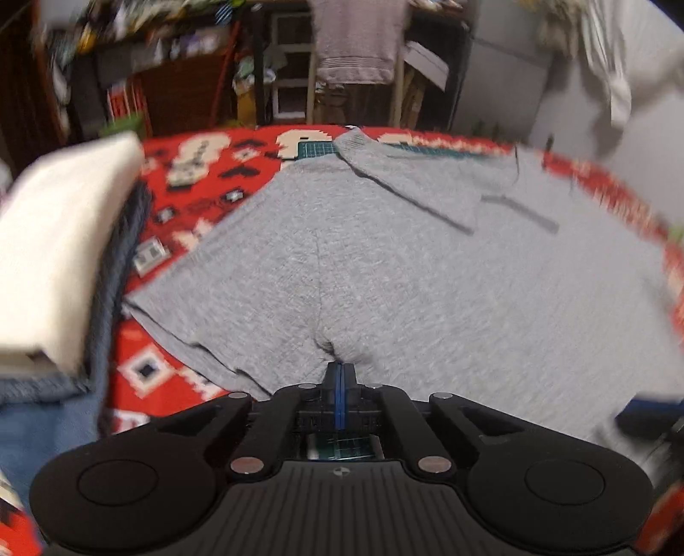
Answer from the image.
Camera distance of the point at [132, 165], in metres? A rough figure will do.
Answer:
About 0.21 m.
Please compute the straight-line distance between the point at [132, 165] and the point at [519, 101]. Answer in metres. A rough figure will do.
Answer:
About 1.80 m.
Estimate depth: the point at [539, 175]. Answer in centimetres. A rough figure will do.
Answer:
About 34 cm.
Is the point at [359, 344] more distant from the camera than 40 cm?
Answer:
Nope.
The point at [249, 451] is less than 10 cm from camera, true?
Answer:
Yep.
